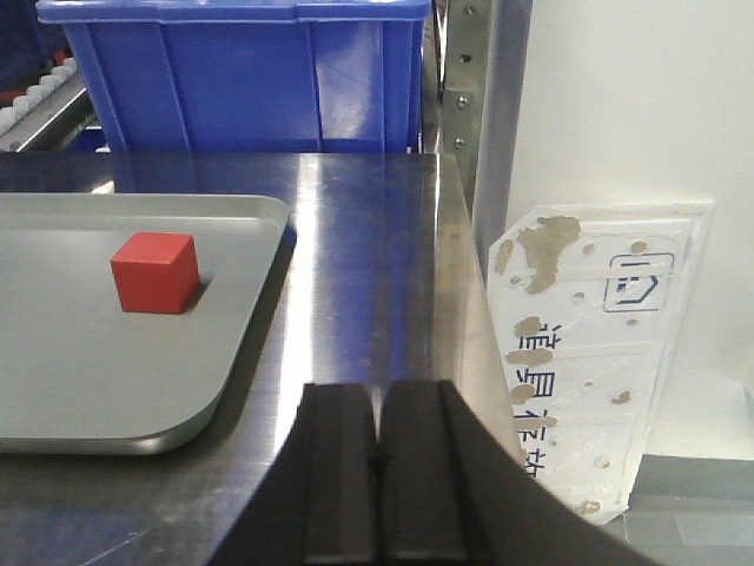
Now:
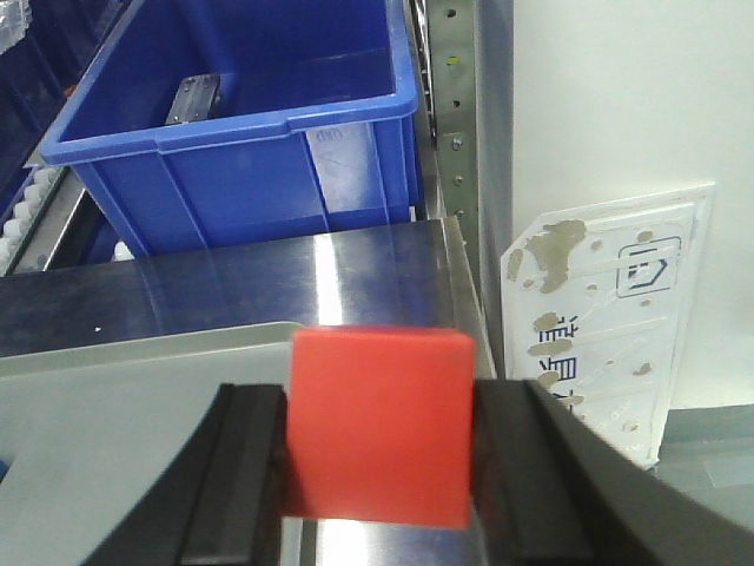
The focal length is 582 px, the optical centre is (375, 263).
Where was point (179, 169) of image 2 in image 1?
[176, 48]
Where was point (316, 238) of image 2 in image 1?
[305, 154]
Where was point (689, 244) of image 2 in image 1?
[682, 264]
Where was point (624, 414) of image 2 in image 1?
[598, 447]
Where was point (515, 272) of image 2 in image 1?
[503, 265]
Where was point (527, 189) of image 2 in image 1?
[526, 176]
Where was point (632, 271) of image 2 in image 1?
[621, 284]
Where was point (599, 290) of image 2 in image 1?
[585, 300]
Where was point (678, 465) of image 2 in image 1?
[648, 516]
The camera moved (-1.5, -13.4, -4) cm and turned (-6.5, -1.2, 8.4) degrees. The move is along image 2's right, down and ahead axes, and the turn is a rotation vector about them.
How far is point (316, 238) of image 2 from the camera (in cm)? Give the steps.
Match in image 1: (305, 154)
Lens distortion: small
With the camera's turn undone = (305, 154) rotated by (6.5, 1.2, -8.4) degrees = (295, 95)
Parallax in y = 95 − 238 = -143 px
Pixels from centre = 95 − 263 = -168 px
Depth = (focal length × move down − pixels from centre × move ahead) ÷ parallax = (582 × (-13.4) − (-168) × (-4)) ÷ (-143) = (-7798.8 − 672) ÷ (-143) = -8470.8 ÷ (-143) = 59.2 cm
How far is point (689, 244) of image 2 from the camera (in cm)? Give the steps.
Match in image 1: (682, 264)
Lens distortion: small
With the camera's turn undone = (682, 264) rotated by (6.5, 1.2, -8.4) degrees = (693, 151)
Parallax in y = 151 − 244 = -93 px
Pixels from centre = 151 − 263 = -112 px
Depth = (focal length × move down − pixels from centre × move ahead) ÷ parallax = (582 × (-13.4) − (-112) × (-4)) ÷ (-93) = (-7798.8 − 448) ÷ (-93) = -8246.8 ÷ (-93) = 88.7 cm
